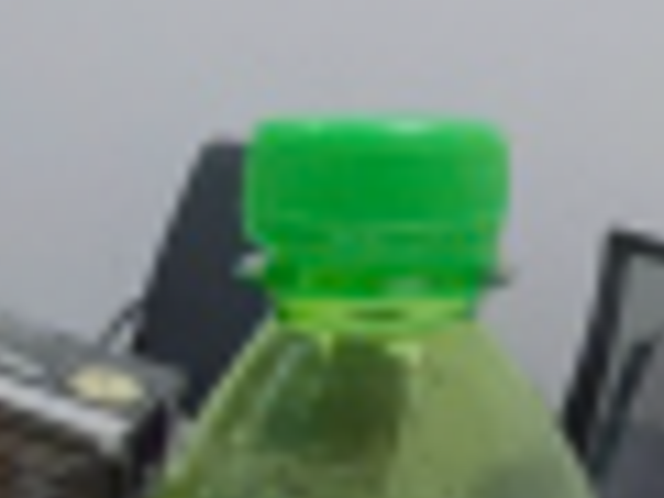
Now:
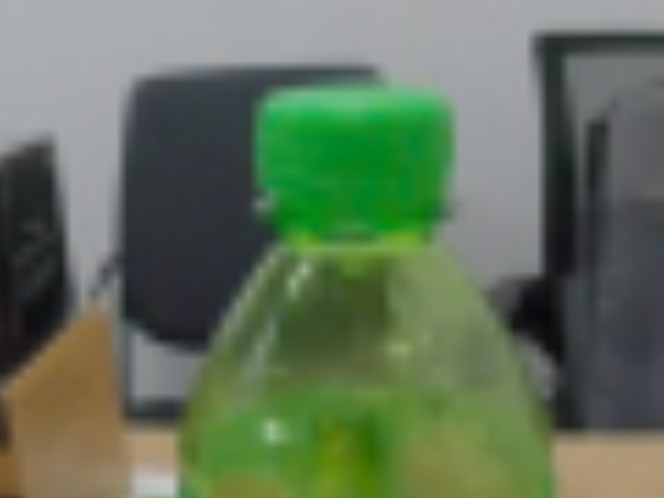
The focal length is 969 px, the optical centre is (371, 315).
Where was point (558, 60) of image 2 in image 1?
[624, 260]
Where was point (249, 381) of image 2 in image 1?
moved
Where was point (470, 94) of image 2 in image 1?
[523, 249]
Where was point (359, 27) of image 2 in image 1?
hidden
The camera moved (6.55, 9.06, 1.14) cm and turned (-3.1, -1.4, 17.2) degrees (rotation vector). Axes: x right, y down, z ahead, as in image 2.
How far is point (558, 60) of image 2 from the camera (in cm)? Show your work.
Match in image 1: (624, 260)
Lens distortion: too large to triangulate
Depth by eye ≈ 113.3 cm
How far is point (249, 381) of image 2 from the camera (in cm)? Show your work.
Match in image 1: it moved, so can't triangulate
Depth by eye ≈ 14.0 cm
